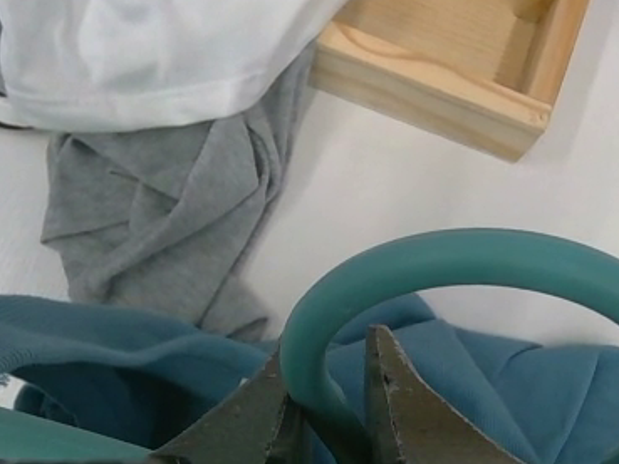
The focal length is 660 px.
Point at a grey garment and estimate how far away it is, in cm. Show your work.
Position in the image: (155, 213)
Edges: (48, 151), (278, 192)
Size in pixels = sqrt((278 - 48)^2 + (192 - 151)^2) = 234 px
Physical size: about 13.0 cm
Depth = focal length * physical size / size in pixels = 660 * 13.0 / 234 = 36.7 cm
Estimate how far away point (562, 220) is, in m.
0.40
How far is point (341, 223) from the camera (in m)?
0.38
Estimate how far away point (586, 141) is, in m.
0.41
